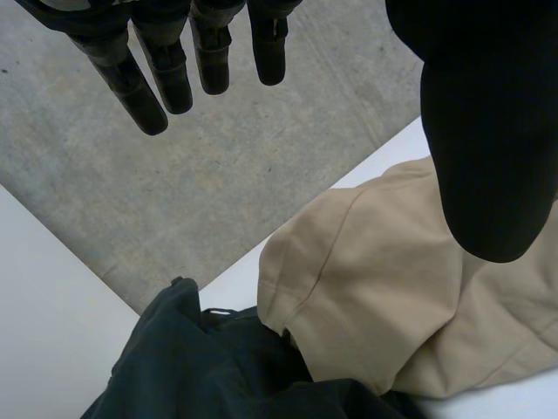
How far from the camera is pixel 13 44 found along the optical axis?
1.606 feet

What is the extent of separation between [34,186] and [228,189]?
30.9 cm

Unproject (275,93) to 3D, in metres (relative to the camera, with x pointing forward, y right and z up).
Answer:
(0.611, -0.007, 0.212)

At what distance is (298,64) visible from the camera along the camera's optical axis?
0.609m

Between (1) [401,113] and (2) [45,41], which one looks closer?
(2) [45,41]

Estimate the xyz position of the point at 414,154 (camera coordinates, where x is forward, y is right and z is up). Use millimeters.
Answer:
(612, 241, 103)

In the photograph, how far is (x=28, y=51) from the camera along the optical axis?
49.6 centimetres

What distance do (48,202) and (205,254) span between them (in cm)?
26.9

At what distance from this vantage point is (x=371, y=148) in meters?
0.688

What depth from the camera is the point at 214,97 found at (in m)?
0.583

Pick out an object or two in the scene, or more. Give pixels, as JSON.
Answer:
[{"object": "thick hem", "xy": [281, 301]}, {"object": "dark cloth", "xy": [201, 366]}]

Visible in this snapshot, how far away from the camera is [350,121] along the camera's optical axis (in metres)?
0.663

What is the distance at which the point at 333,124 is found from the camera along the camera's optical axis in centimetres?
65.5

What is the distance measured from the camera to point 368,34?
2.070 ft

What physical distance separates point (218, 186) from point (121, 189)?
0.162 metres

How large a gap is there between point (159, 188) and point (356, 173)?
0.366 meters
